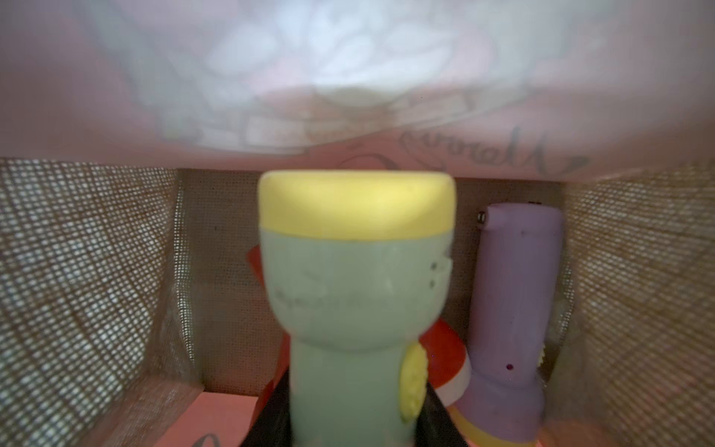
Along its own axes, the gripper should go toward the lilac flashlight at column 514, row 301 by 3.1 in right and 0.1 in up.
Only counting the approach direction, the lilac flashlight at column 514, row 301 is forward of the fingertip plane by 1.3 in.
